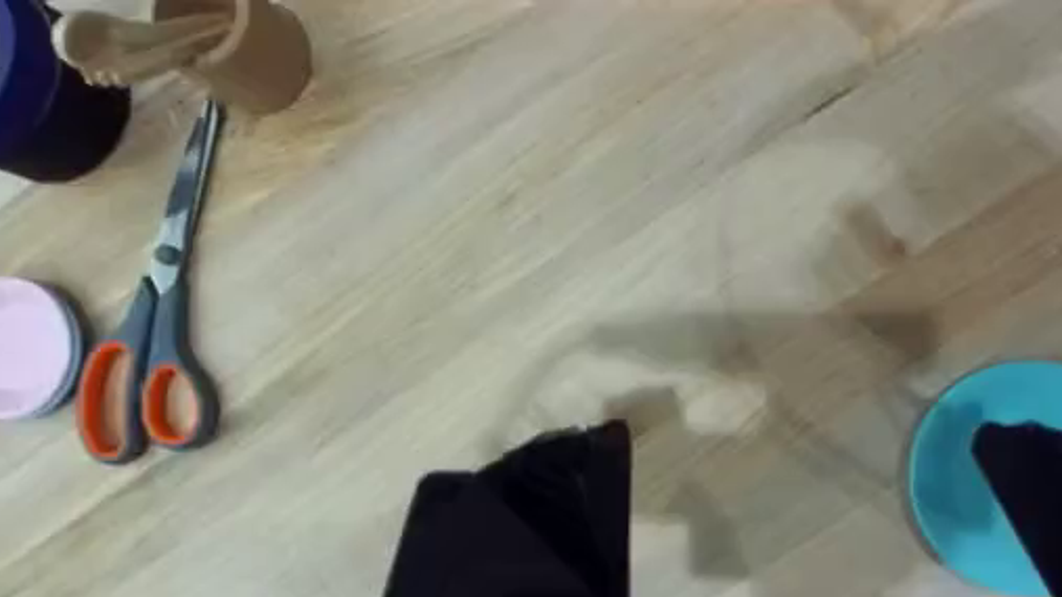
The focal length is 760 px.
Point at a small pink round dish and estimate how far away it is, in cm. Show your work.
Location: (24, 342)
Edges: (24, 281), (24, 417)
Size in pixels = 417 - 281 = 136 px
Physical size: about 7.6 cm
Distance from the camera = focal length * physical size / size in pixels = 760 * 7.6 / 136 = 42.5 cm
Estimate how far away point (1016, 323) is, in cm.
38.1
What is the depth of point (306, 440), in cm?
42.1
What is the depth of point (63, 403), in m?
0.438
